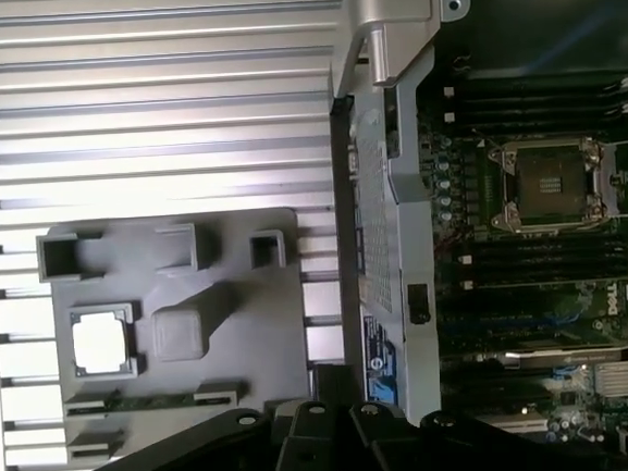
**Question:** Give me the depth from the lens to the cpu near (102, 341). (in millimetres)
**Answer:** 353 mm

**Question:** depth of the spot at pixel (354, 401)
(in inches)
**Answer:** 5.0 in

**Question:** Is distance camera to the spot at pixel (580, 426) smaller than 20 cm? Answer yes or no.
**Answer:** no

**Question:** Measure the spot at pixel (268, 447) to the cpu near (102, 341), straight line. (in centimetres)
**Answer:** 30.2 cm

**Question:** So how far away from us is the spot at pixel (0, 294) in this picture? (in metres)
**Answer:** 0.373 m

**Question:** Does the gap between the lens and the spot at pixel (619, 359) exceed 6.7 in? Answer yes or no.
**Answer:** yes

